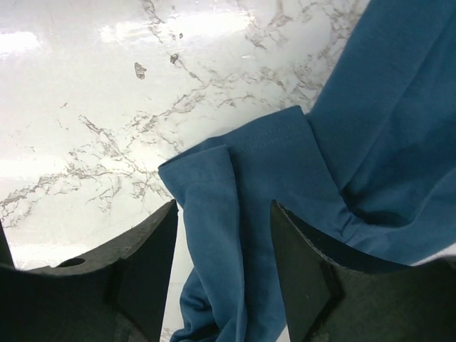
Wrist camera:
(1) I need the approach-axis distance from the fingertips to the blue cloth seen at 363,167.
Solution: 2.3 centimetres
(2) Give the horizontal offset in the image from the fingertips to the blue cloth seen at 363,167.
Solution: 8.0 centimetres to the right
